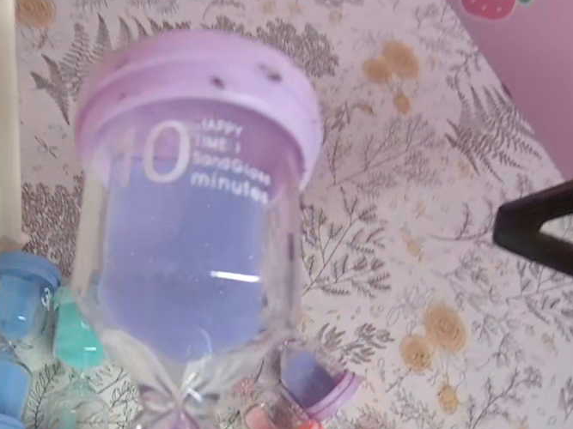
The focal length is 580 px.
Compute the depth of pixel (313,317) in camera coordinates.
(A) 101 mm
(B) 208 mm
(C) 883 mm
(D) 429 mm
D

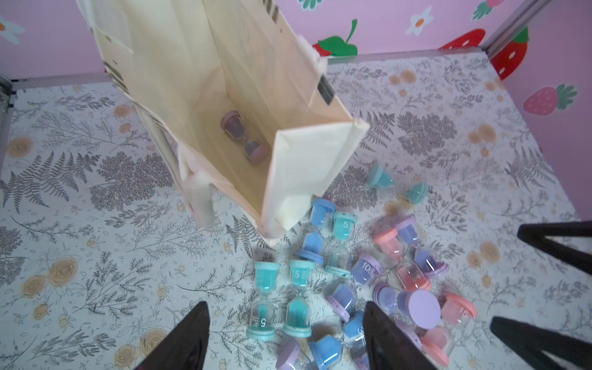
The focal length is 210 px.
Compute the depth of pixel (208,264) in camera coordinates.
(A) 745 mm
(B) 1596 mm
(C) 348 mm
C

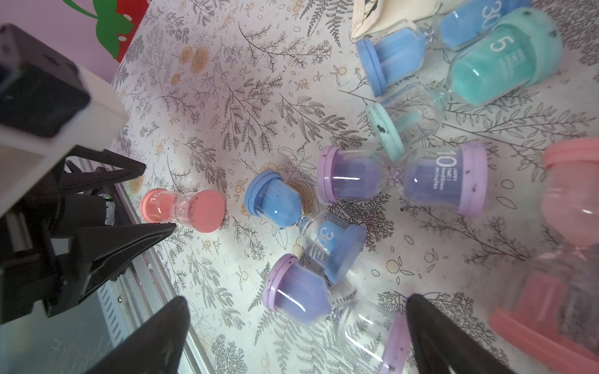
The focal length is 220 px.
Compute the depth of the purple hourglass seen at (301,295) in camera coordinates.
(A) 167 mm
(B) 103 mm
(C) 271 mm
A

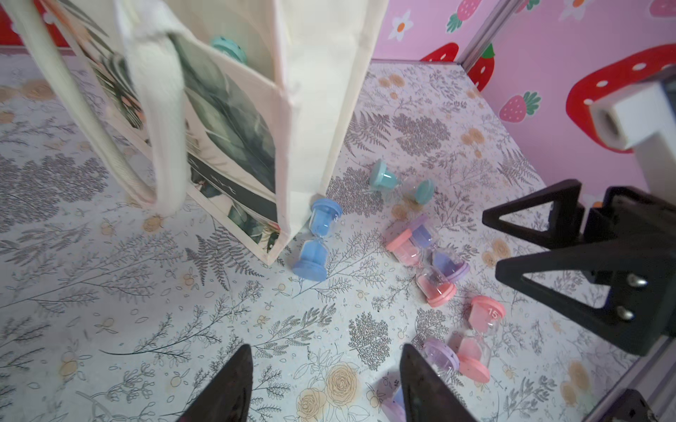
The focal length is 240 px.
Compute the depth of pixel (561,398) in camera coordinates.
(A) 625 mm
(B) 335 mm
B

